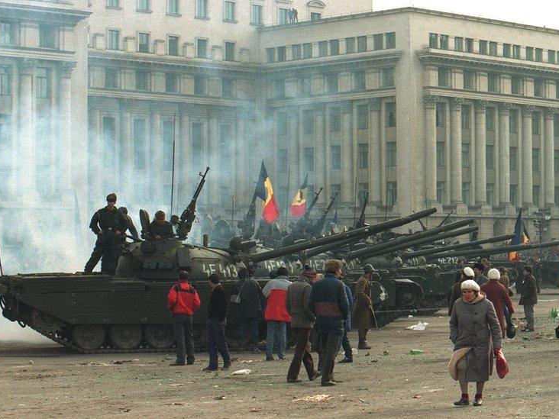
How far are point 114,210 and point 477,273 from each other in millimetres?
7446

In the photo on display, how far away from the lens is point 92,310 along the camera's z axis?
96.1ft

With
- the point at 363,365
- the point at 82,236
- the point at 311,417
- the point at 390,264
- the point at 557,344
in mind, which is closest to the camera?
the point at 311,417

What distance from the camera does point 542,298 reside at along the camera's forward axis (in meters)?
59.6

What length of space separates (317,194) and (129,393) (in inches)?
1279

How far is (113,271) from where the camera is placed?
30.5 meters

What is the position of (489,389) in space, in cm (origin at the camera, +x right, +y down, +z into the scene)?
(294, 252, 2097)

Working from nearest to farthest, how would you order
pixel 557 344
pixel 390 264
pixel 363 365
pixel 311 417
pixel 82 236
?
pixel 311 417 < pixel 363 365 < pixel 557 344 < pixel 390 264 < pixel 82 236

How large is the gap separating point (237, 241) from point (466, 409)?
14.0 metres

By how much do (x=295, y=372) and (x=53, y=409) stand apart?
14.5 feet

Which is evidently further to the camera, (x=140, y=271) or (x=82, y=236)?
(x=82, y=236)

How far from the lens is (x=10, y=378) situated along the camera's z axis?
78.4 ft

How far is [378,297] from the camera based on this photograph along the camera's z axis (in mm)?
36356

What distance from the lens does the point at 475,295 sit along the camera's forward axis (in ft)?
60.7

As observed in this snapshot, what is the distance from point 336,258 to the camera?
1482 inches

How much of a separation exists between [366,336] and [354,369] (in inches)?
389

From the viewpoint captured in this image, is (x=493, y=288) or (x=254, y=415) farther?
(x=493, y=288)

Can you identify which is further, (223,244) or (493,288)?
(223,244)

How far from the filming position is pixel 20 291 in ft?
94.3

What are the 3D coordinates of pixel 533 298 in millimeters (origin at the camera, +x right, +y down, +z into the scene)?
(5981, 2087, 35384)

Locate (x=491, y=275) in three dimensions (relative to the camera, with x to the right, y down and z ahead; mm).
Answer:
(3727, 1169, 26408)

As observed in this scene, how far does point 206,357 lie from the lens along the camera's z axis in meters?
28.8

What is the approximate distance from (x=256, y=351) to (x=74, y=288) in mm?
3786
